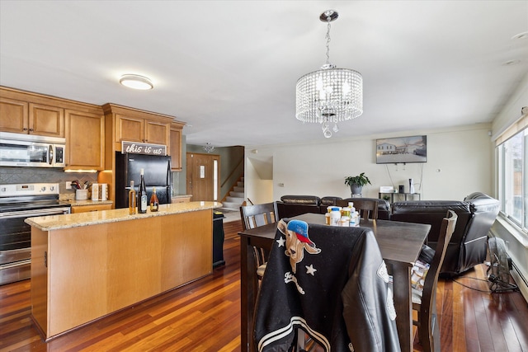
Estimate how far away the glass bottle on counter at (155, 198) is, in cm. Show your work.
Opposite edges: (154, 187), (154, 211)
Physical size ≈ 24.2 cm
Apparent size = 211 - 187 = 24 px
Focal length ≈ 260 px
Distance = focal length * physical size / apparent size = 260 * 24.2 / 24 = 262.2 cm
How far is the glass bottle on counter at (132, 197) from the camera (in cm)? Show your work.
Opposite edges: (131, 180), (133, 214)
Physical size ≈ 32.8 cm
Apparent size = sqrt((133 - 131)^2 + (214 - 180)^2) = 34 px
Distance = focal length * physical size / apparent size = 260 * 32.8 / 34 = 250.8 cm
